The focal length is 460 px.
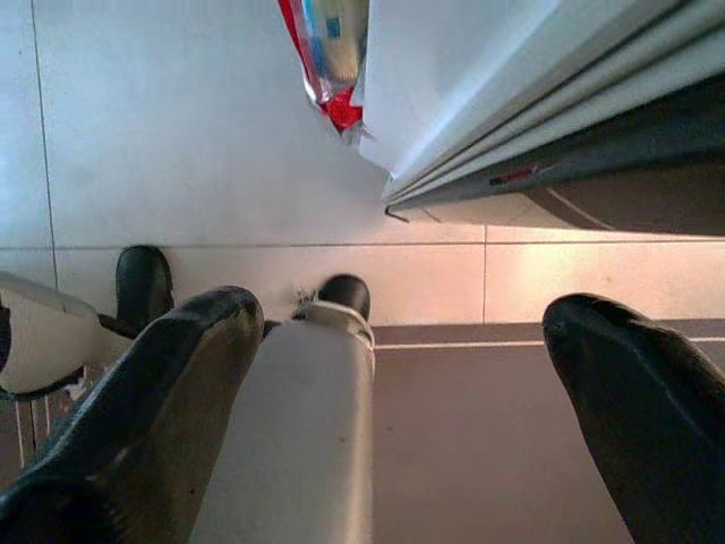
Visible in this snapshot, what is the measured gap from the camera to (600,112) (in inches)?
3.51

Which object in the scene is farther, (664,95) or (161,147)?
(161,147)

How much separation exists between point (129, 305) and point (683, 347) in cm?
63.8

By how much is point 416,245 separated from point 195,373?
556 millimetres

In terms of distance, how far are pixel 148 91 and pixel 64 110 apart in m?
0.110

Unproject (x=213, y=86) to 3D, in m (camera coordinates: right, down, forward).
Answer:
(-0.188, -0.227, 0.573)

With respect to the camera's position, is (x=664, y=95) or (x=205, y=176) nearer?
(x=664, y=95)

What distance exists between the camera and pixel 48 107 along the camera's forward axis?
57.2 centimetres

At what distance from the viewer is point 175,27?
0.559 meters

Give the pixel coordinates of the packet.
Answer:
(330, 47)

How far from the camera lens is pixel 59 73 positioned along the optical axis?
0.565 meters

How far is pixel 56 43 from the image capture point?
559 mm

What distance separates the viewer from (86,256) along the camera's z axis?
1.980 feet

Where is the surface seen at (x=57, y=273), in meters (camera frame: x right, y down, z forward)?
(-0.406, 0.008, 0.606)

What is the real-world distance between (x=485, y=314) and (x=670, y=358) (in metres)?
0.577

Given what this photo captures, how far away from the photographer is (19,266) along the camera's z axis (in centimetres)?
60.3

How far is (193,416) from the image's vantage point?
7.0cm
